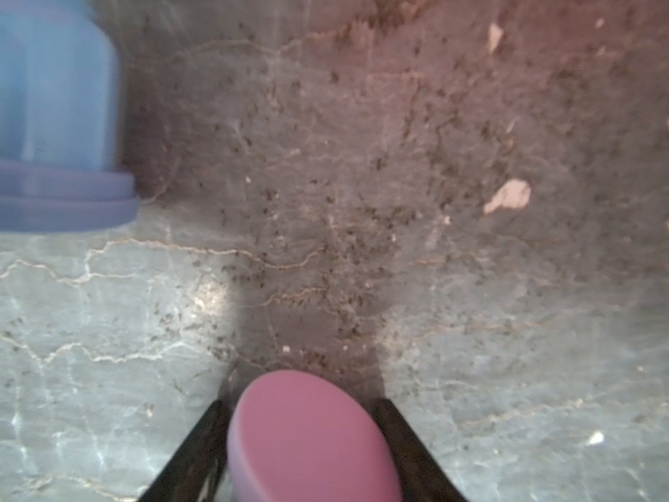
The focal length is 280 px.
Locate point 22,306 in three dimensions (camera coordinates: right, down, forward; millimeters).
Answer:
(-97, 16, 77)

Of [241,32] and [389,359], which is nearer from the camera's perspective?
[241,32]

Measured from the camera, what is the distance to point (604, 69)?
0.263ft

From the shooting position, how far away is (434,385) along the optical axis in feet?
0.319

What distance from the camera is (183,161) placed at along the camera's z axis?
0.240 feet

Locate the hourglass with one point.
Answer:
[310,443]

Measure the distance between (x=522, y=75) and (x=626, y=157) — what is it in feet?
0.123

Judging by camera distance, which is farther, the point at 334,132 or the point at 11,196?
the point at 334,132

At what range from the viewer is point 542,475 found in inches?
4.36

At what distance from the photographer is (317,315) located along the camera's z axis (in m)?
0.087

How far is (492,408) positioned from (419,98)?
0.317 feet

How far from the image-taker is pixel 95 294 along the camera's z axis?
3.10 inches

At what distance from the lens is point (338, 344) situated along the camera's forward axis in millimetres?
90

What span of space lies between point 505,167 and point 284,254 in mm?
66

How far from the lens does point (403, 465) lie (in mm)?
70

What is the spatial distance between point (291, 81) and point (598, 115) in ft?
0.271

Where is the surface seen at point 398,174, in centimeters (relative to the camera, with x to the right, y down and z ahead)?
(1.7, -2.0, 8.0)

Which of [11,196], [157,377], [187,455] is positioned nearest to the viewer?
[11,196]
